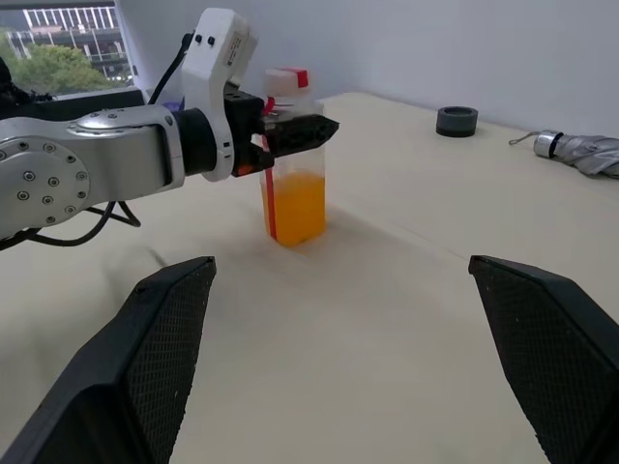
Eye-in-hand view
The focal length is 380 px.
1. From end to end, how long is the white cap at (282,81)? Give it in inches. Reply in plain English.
I'd guess 1.5 inches.
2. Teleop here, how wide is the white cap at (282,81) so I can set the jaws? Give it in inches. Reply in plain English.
It measures about 1.0 inches.
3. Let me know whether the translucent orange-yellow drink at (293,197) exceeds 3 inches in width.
no
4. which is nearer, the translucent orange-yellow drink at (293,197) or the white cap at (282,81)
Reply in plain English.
It looks like the white cap is nearer.
